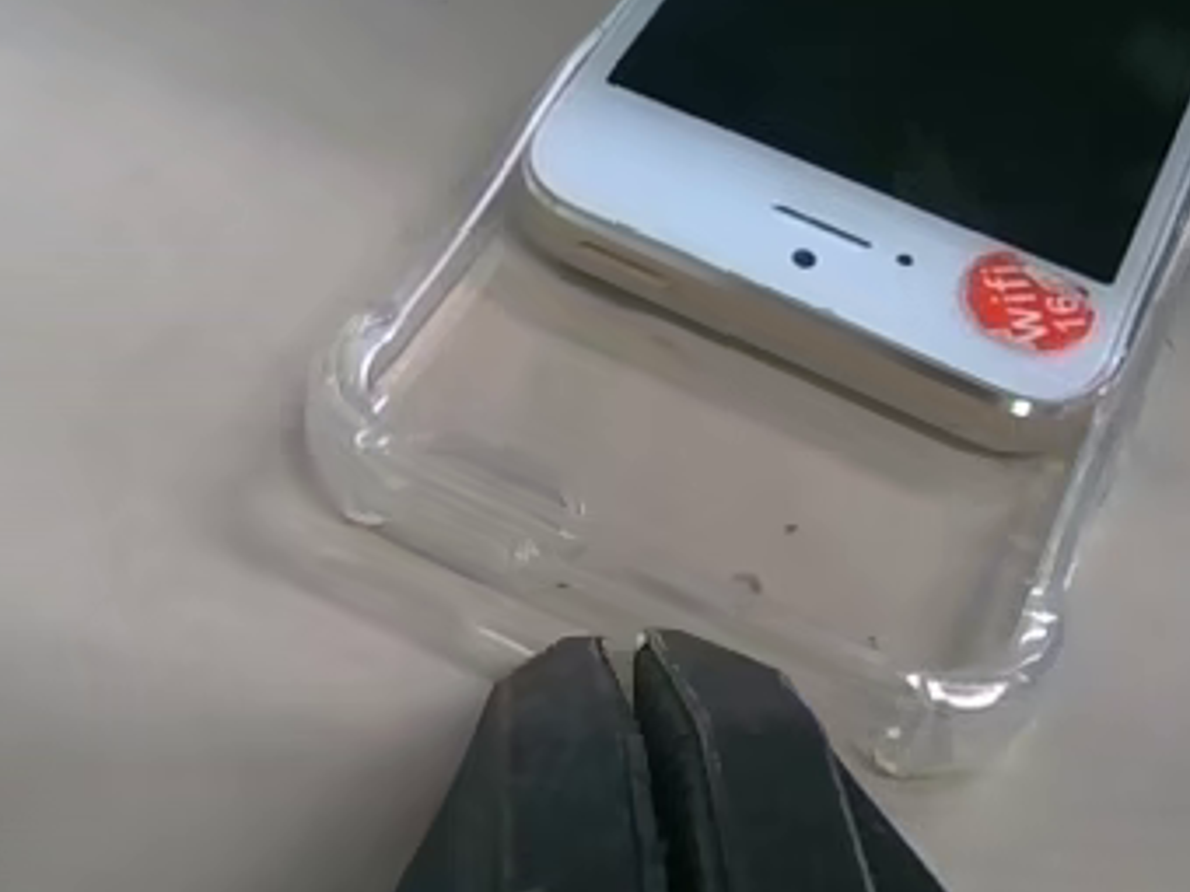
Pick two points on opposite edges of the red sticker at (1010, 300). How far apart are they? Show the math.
True size ≈ 1.1 cm
Edge pixels: (967, 278), (1088, 342)
Size in pixels = √((1088 - 967)² + (342 - 278)²) = 137 px
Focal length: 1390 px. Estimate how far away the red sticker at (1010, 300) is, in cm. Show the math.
Depth = focal length · true size / size in pixels = 1390 · 1.1 / 137 = 11.2 cm
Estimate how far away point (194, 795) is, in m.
0.10
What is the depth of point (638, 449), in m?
0.12
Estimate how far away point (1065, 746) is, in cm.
10.9
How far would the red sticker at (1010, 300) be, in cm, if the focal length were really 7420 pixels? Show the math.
Depth = focal length · true size / size in pixels = 7420 · 1.1 / 137 = 59.6 cm
